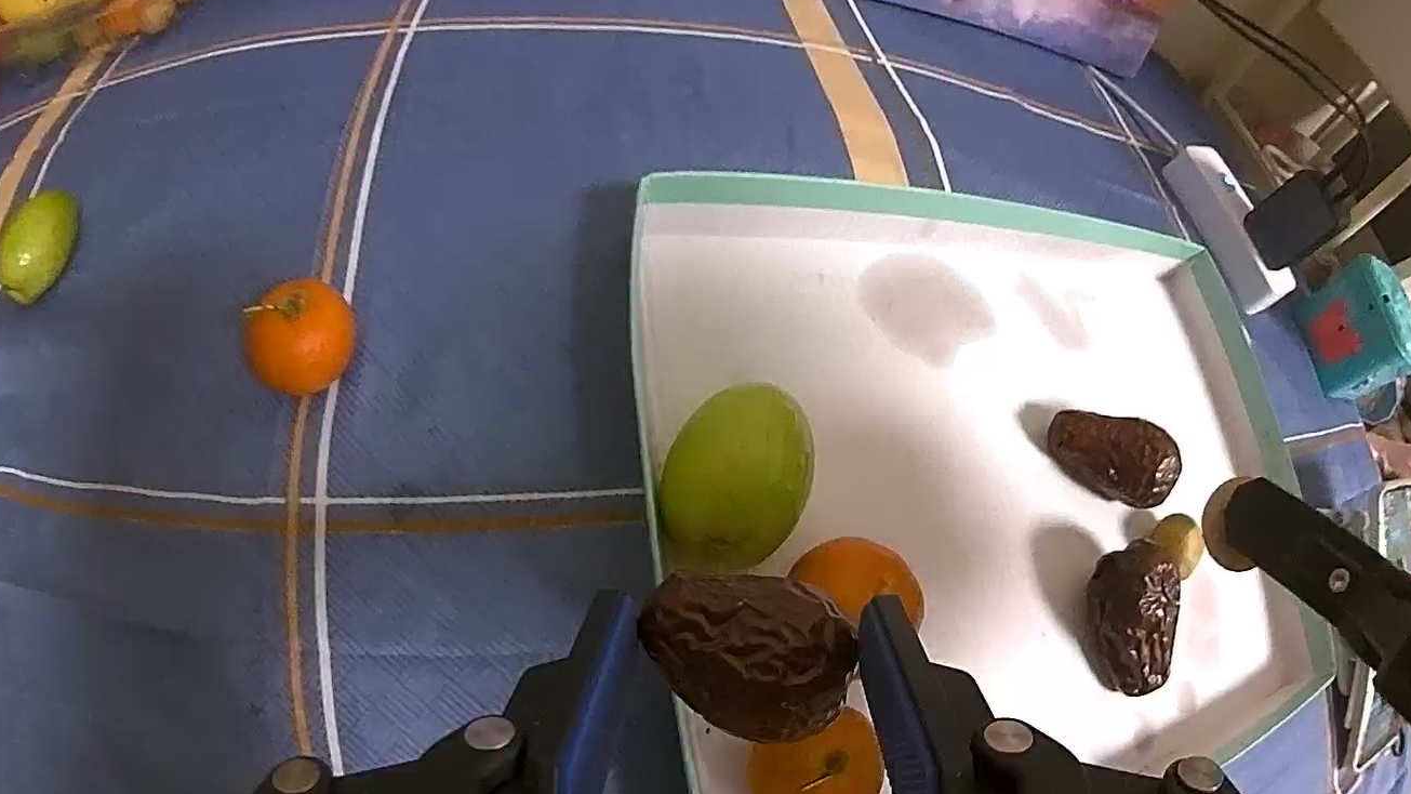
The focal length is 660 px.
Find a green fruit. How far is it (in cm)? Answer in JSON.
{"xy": [737, 474], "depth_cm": 16.2}
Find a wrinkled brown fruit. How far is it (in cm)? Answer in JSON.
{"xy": [756, 650], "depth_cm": 11.4}
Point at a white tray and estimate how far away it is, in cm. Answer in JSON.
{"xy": [930, 328], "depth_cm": 24.0}
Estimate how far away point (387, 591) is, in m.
0.162
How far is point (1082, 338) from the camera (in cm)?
26.3
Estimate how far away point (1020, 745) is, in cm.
7.3
